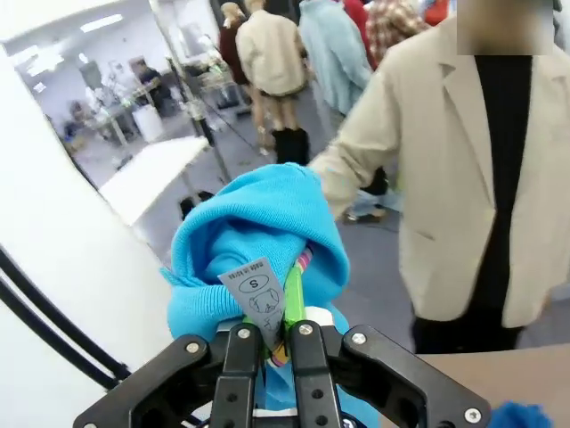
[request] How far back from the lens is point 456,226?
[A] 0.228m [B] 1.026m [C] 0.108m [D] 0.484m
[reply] D
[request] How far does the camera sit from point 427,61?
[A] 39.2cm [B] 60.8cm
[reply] A
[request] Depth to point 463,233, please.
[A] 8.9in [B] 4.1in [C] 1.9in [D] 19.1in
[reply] D
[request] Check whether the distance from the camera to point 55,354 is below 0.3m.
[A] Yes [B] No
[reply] B
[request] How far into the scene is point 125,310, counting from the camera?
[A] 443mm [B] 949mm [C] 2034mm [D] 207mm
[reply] B
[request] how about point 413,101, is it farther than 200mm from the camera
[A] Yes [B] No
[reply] A
